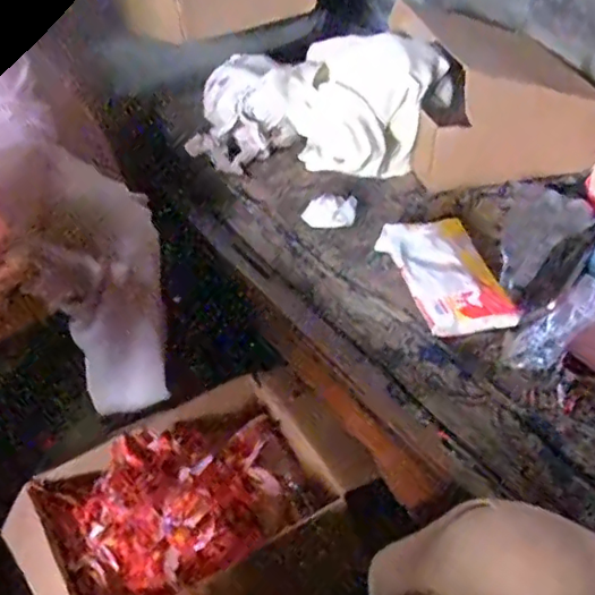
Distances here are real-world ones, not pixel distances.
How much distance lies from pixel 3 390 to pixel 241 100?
1.628ft

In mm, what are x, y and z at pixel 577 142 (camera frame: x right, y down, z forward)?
(353, -196, 811)

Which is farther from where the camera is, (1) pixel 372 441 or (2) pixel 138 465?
(2) pixel 138 465

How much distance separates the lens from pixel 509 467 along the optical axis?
2.001 feet

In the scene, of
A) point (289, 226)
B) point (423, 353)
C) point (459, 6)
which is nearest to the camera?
point (423, 353)

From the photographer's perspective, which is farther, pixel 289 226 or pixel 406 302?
pixel 289 226

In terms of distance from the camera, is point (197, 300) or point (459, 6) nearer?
point (197, 300)

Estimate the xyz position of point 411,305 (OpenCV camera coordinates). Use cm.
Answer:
(12.6, 0.9, 70.9)

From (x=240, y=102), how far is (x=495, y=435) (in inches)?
22.04

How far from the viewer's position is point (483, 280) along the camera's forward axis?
70.6 cm

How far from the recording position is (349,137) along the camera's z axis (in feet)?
2.711

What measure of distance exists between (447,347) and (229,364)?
1.170 feet

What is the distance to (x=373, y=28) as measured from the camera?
47.31 inches

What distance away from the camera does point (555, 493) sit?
1.906 ft

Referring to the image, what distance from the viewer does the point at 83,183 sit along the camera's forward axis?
0.827 meters

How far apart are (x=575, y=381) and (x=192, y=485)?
45.7cm

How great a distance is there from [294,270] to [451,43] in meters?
0.541

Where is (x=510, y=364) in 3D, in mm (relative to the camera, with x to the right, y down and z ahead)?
(217, 68, 658)

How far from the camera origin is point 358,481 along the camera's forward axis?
0.782m

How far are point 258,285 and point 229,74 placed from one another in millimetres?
309

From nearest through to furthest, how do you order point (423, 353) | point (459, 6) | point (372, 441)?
point (423, 353) < point (372, 441) < point (459, 6)

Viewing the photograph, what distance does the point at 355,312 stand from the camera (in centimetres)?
74.6

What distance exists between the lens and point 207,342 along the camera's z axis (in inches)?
36.38
